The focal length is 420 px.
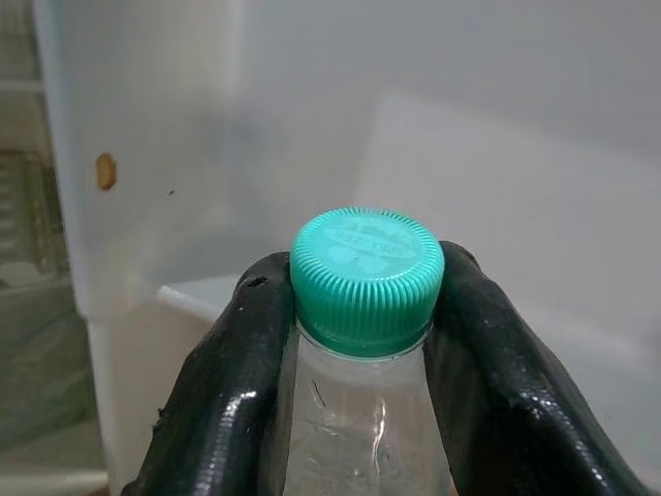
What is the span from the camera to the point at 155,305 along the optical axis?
182 mm

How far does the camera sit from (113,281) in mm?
174

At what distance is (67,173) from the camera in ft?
0.478

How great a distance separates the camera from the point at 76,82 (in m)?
0.137

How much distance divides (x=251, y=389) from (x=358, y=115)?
5.59 inches

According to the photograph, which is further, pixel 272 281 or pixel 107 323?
pixel 107 323

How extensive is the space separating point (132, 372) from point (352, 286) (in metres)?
0.182

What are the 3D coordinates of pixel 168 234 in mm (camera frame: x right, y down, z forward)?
(-75, -4, 193)

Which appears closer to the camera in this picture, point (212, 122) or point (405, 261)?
point (405, 261)

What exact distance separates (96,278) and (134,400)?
0.293 ft

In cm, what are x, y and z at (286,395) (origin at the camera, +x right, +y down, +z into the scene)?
(-0.7, 2.4, 6.6)

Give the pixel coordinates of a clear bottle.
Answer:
(362,412)

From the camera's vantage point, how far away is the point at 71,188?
0.150 meters

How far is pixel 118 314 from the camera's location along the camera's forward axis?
18.2 centimetres

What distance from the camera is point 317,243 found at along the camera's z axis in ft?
0.279

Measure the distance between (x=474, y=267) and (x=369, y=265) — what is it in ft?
0.071

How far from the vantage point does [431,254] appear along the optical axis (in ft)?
0.267

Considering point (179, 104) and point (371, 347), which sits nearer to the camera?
point (371, 347)
